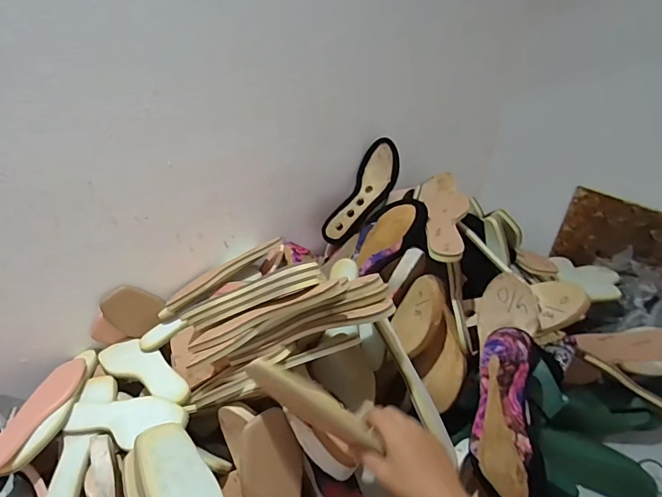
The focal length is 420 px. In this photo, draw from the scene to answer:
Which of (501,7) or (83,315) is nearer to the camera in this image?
(83,315)

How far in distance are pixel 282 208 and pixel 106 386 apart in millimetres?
471

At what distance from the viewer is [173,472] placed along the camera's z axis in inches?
14.87

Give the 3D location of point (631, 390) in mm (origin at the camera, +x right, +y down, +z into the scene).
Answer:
(478, 230, 707)

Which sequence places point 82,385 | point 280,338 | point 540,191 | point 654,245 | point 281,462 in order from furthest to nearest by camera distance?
point 540,191
point 654,245
point 82,385
point 280,338
point 281,462

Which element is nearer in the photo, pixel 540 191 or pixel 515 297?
pixel 515 297

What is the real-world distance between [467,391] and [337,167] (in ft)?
1.675

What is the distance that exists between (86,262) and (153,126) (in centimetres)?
24.6

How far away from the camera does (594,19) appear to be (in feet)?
2.991

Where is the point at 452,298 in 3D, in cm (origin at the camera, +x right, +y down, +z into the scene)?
(19.7, 8.5, 71.0)

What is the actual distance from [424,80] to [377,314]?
60.3cm

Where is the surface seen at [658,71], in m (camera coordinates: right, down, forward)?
(0.520, -0.279, 0.760)

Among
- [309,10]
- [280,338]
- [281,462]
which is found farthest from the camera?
[309,10]

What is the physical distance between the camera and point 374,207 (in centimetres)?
88.2

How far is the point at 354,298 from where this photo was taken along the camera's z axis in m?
0.546

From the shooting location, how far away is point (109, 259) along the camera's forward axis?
66.5cm

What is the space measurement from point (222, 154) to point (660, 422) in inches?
34.08

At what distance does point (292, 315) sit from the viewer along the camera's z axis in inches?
21.08

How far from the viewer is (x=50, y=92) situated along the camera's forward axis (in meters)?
0.545

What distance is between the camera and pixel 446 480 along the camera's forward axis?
38.2 cm

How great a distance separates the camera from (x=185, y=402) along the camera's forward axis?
0.578 meters

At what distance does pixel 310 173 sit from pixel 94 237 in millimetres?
441

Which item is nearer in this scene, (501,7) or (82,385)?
(82,385)
